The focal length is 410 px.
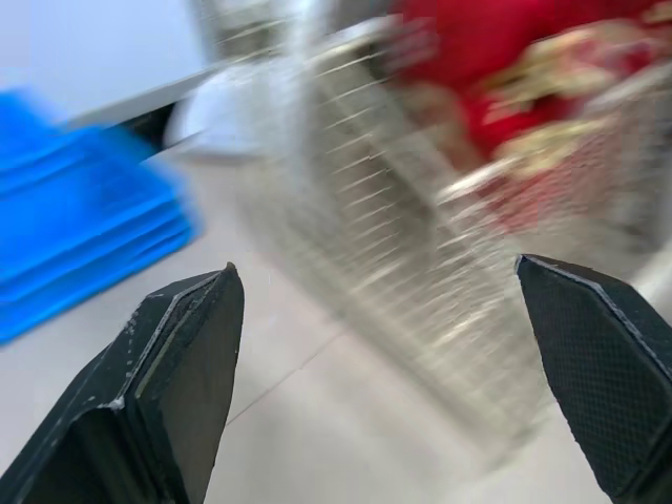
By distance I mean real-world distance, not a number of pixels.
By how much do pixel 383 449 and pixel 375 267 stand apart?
0.135 meters

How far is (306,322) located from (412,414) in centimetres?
10.0

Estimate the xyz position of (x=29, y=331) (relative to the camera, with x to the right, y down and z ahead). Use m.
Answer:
(-0.252, 0.068, 0.331)

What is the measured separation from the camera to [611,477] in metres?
0.067

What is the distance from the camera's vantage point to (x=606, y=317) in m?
0.067

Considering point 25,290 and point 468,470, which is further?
point 25,290

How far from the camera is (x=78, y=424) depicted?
0.054 meters

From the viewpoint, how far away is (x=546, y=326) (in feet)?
0.290

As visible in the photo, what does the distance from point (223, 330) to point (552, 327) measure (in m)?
0.068

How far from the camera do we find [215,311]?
0.259ft

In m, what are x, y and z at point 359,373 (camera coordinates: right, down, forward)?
(0.013, 0.081, 0.268)

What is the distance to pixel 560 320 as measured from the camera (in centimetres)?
8.2

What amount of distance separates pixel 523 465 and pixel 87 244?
1.115 ft

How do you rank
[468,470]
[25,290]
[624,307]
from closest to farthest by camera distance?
[624,307] → [468,470] → [25,290]

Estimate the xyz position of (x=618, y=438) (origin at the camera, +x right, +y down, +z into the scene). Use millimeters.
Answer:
(45, 30, 65)

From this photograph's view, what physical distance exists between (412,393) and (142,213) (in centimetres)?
25.8

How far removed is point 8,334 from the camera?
1.028 ft

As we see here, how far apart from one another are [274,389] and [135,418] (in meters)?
0.220

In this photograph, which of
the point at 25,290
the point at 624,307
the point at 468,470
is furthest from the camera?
the point at 25,290

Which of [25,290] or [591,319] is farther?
[25,290]

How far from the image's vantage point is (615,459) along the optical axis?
0.218 feet

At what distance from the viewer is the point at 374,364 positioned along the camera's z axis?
27.2 cm
